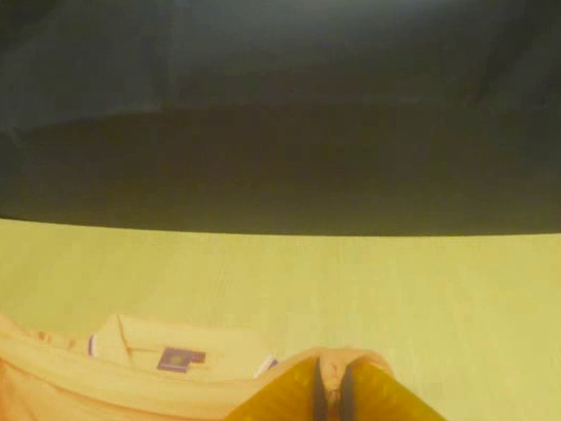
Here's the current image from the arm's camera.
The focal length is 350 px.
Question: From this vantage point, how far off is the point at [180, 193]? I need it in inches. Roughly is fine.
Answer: About 17 inches.

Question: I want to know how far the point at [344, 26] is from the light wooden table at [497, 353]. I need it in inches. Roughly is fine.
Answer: approx 16 inches

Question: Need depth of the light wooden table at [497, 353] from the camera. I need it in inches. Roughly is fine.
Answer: It's about 10 inches away.

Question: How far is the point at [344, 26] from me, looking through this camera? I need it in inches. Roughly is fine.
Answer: 12 inches, roughly.

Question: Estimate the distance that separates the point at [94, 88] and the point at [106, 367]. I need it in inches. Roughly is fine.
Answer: That's roughly 14 inches.

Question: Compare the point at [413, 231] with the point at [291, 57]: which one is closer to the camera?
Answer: The point at [291, 57], by the look of it.

